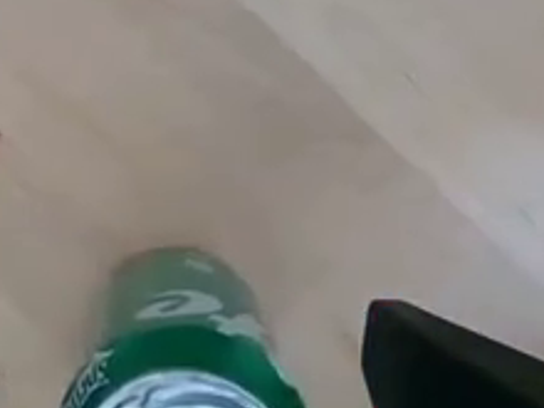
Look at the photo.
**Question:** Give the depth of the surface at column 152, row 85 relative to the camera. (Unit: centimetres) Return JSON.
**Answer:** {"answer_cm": 29.0}

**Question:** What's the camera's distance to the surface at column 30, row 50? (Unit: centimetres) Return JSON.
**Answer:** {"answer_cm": 28.1}

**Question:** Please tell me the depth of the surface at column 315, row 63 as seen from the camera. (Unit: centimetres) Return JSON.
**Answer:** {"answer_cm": 29.8}

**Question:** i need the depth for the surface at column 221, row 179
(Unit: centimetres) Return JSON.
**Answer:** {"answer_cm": 29.9}

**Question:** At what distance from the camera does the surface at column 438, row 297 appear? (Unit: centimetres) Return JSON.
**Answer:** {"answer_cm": 31.8}

